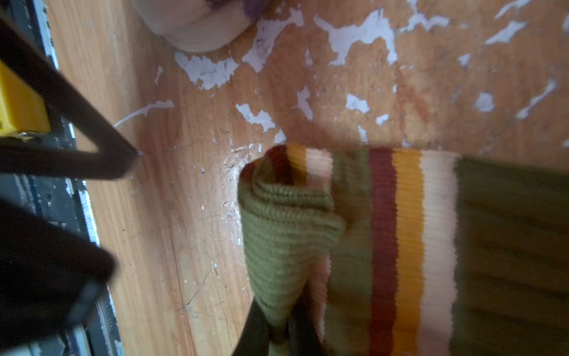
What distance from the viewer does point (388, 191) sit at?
76mm

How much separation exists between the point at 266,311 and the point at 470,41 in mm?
115

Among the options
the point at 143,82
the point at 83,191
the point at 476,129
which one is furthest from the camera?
the point at 83,191

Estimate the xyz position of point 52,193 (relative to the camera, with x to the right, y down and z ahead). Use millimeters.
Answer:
(-180, 16, 158)

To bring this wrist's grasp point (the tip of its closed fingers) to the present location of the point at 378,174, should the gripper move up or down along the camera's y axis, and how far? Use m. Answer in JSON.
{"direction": "up", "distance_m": 0.050}

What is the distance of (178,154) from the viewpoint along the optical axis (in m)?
0.114

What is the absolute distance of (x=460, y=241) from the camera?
0.071m

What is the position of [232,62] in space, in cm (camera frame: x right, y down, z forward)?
(-2.2, -5.1, 9.8)

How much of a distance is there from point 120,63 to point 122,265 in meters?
0.123

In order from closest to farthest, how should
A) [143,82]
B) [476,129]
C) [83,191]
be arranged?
[476,129]
[143,82]
[83,191]

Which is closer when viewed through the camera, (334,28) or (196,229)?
(334,28)

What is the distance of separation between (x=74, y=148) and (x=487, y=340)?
0.246 m

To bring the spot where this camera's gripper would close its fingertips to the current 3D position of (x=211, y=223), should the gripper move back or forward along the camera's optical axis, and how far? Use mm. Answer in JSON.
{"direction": "forward", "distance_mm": 19}

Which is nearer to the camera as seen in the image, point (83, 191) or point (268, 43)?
point (268, 43)

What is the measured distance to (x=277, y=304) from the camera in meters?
0.067

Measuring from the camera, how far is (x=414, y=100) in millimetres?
79

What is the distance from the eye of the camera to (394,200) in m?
0.076

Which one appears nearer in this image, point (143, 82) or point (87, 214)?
point (143, 82)

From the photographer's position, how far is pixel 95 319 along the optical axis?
0.160 metres

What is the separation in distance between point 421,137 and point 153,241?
0.155m

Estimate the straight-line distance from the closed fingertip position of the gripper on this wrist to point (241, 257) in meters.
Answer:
0.025

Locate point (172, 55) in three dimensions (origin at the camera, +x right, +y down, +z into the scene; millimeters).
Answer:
(-57, -59, 108)

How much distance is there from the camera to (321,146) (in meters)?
0.091

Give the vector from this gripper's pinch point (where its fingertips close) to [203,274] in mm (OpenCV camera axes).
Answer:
(-43, 6, 24)

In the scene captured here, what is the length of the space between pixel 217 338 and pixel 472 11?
0.189m

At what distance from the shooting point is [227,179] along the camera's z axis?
0.107 metres

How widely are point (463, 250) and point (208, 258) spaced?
11.8 centimetres
